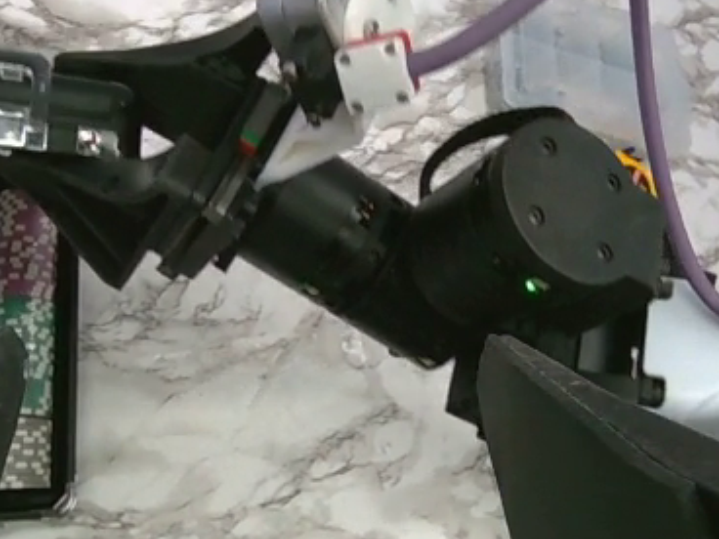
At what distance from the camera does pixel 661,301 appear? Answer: 31.9 centimeters.
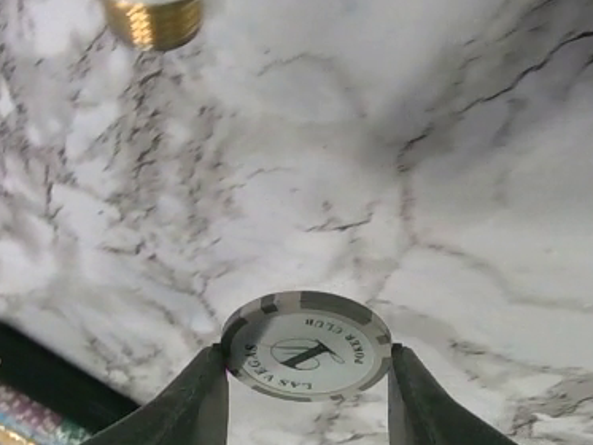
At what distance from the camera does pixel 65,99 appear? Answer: 20.2 centimeters.
